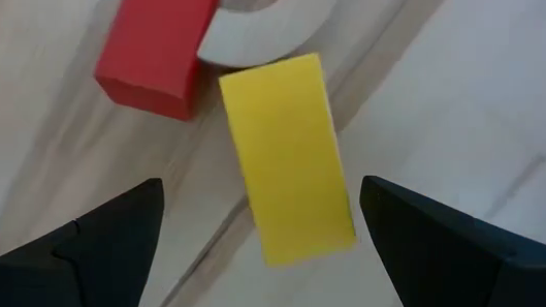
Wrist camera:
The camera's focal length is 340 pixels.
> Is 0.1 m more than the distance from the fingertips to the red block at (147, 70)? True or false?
true
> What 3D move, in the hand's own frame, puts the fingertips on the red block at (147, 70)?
left 0.036 m; up 0.039 m; forward 0.006 m
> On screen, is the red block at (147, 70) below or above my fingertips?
above
